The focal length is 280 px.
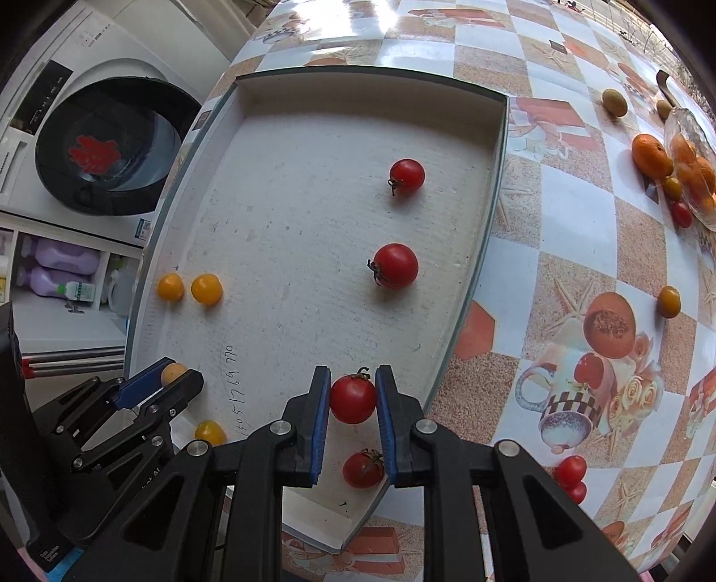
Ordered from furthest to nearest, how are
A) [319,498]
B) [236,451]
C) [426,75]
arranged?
[319,498] > [426,75] > [236,451]

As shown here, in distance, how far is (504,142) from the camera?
0.346 feet

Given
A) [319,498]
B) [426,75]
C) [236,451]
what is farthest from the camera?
[319,498]

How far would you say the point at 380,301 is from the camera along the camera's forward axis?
5.84 inches

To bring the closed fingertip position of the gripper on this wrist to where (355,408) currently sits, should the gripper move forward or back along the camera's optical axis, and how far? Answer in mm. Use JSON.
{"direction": "back", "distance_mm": 19}

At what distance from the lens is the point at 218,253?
0.585 feet

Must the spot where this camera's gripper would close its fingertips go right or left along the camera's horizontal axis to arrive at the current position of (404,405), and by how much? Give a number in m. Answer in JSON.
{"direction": "right", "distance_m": 0.017}

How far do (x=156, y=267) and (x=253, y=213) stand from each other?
0.09 metres

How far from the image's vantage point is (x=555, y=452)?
0.12m

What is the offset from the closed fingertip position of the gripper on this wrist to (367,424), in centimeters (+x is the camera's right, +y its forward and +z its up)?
(0.8, 1.7, -3.1)

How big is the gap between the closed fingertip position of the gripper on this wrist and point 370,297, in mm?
47

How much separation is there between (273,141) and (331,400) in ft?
0.60

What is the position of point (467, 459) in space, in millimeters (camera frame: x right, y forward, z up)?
(31, 61, -41)

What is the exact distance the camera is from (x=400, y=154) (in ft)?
0.49

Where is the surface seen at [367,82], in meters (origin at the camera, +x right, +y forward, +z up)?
(0.011, 0.139, 0.149)

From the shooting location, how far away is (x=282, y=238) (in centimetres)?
16.5

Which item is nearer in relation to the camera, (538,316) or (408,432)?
(408,432)

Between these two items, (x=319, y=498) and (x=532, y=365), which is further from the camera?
(x=319, y=498)

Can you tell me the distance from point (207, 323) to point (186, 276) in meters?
0.04

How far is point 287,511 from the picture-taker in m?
0.14

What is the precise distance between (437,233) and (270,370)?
12.7cm

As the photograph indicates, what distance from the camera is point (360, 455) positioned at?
0.14 metres

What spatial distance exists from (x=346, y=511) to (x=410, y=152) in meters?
0.23

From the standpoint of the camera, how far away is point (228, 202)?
180 millimetres

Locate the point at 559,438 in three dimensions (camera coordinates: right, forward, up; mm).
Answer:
(128, 119, -81)

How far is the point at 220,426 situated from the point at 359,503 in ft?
0.36

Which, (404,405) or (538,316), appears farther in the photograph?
(538,316)
